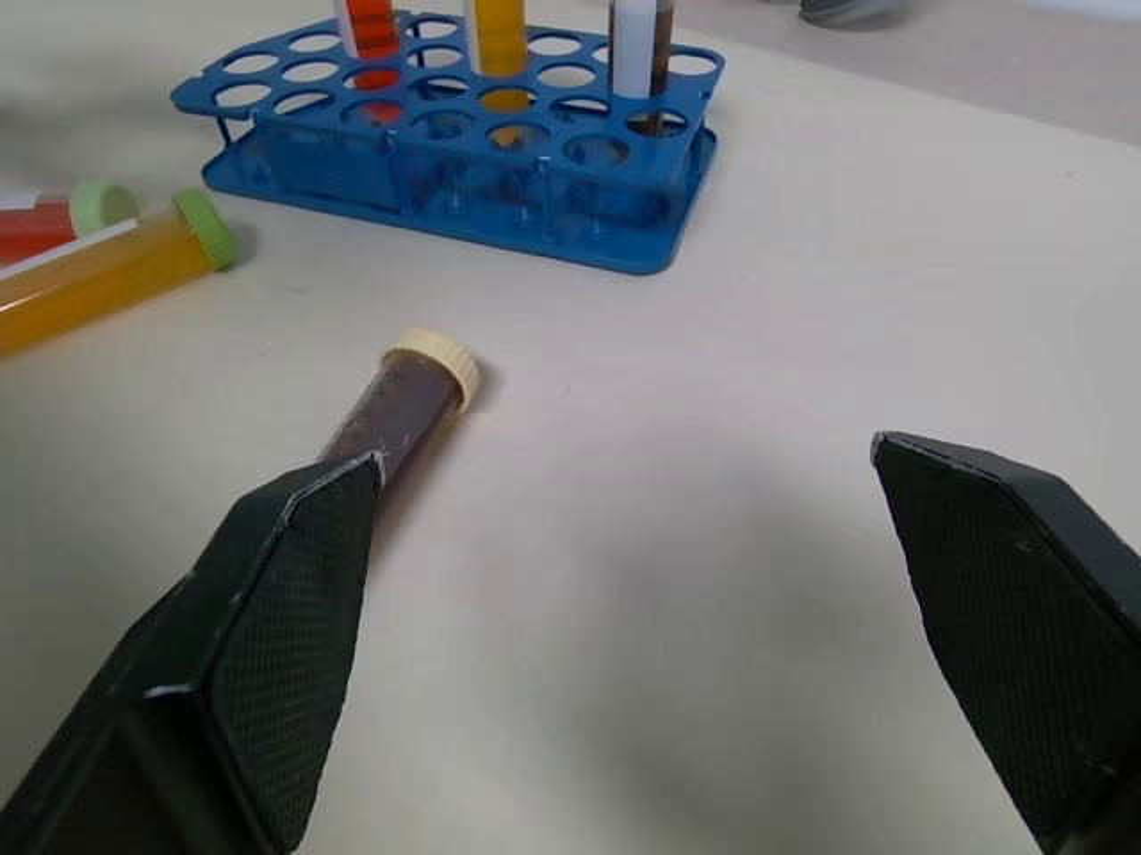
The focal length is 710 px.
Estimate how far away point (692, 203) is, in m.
0.33
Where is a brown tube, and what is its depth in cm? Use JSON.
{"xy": [394, 408], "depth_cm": 22.7}
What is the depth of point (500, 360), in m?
0.27
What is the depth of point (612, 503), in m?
0.22
